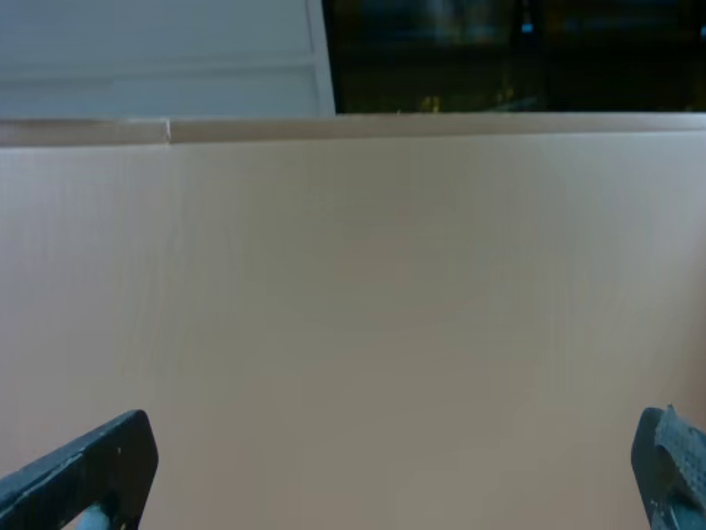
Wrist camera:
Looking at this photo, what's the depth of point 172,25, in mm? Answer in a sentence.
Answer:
I'd estimate 2219 millimetres.
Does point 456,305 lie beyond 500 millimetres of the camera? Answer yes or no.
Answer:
Yes.
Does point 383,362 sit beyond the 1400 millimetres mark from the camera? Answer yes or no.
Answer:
No.
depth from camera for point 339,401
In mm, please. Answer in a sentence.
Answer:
The camera is 683 millimetres from point 339,401.
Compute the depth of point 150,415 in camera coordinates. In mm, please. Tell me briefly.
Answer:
Roughly 639 millimetres from the viewpoint.
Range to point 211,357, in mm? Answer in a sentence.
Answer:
That's 654 millimetres.
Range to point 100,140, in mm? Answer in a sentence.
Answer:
That's 637 millimetres.
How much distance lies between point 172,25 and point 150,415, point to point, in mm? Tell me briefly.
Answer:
Looks like 2102 millimetres.
